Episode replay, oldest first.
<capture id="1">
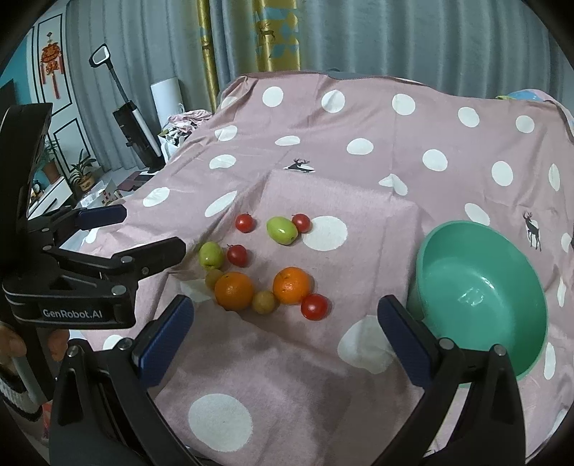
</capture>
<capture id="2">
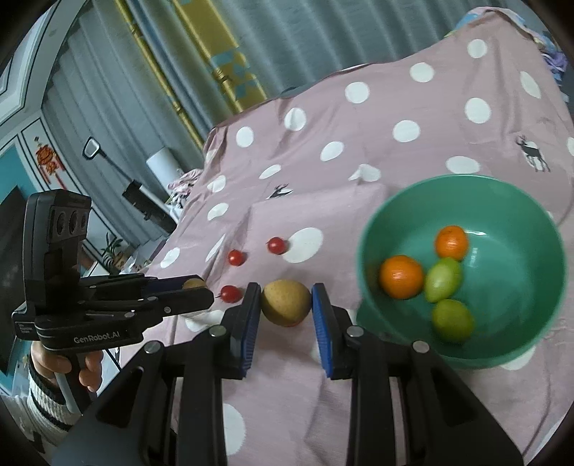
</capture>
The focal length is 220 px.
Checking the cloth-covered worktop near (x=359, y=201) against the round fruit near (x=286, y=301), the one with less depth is the round fruit.
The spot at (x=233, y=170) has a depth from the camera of 71.3 cm.
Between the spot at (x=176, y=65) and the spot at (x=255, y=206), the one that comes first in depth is the spot at (x=255, y=206).
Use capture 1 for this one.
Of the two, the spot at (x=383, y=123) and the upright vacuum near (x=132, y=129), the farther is the upright vacuum near (x=132, y=129).
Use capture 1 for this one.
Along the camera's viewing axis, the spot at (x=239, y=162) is 50.4 cm out.
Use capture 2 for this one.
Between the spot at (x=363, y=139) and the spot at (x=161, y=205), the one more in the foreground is the spot at (x=363, y=139).
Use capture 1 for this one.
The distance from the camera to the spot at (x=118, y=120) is 90.5 cm.
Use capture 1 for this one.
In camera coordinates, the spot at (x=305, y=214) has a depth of 35.7 cm.
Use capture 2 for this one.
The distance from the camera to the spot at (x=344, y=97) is 50.8 cm.
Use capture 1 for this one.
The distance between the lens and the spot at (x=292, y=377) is 17.2 cm.
